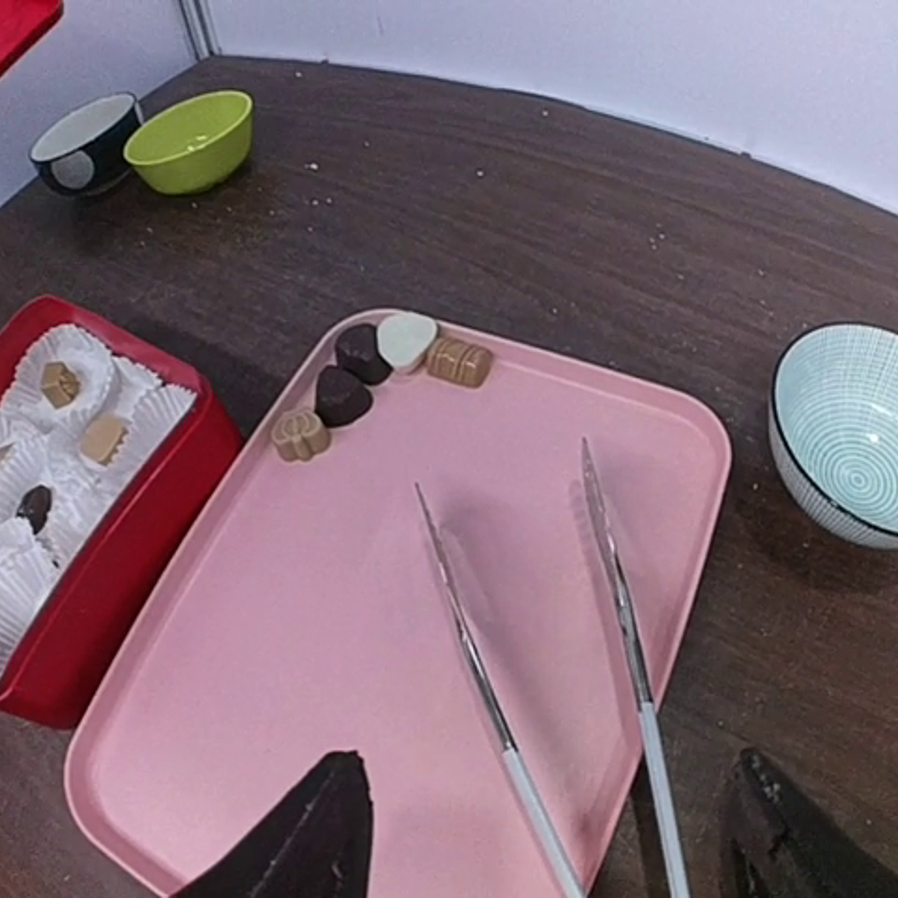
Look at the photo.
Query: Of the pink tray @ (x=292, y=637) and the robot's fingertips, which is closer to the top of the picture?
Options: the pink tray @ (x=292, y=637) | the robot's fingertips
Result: the pink tray @ (x=292, y=637)
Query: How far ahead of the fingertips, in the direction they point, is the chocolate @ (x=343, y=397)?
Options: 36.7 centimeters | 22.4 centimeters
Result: 22.4 centimeters
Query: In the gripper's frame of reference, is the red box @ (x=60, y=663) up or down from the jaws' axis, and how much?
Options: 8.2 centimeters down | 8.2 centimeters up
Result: 8.2 centimeters down
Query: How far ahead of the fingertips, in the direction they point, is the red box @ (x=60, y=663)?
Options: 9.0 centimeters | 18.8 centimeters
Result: 9.0 centimeters
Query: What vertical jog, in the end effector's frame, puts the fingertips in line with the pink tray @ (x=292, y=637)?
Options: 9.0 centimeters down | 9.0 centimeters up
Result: 9.0 centimeters down
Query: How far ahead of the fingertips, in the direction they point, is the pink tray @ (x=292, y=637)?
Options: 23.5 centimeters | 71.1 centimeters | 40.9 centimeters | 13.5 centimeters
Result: 13.5 centimeters
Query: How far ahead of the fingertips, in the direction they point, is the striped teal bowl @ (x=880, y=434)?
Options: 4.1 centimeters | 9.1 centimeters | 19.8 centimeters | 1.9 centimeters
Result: 19.8 centimeters
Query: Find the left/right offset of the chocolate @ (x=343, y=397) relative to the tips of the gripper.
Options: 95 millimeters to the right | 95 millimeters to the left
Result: 95 millimeters to the left
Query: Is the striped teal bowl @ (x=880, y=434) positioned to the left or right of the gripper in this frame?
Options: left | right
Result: right
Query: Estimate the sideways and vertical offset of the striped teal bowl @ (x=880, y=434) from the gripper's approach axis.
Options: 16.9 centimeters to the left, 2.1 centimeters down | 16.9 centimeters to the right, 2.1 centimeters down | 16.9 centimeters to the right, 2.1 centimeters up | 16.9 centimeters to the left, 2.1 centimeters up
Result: 16.9 centimeters to the right, 2.1 centimeters down
